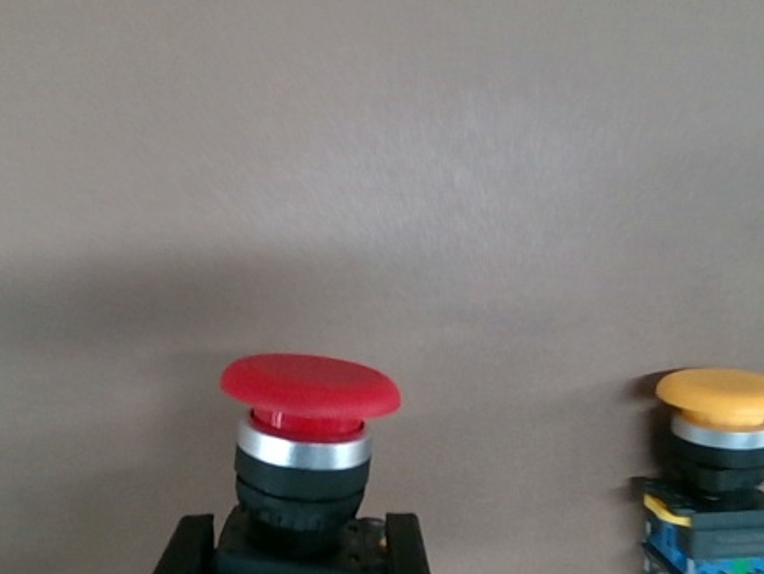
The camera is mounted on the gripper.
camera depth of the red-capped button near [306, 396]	0.14 m
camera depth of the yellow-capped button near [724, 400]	0.20 m
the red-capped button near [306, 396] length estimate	0.04 m
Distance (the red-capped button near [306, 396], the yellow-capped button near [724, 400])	0.14 m
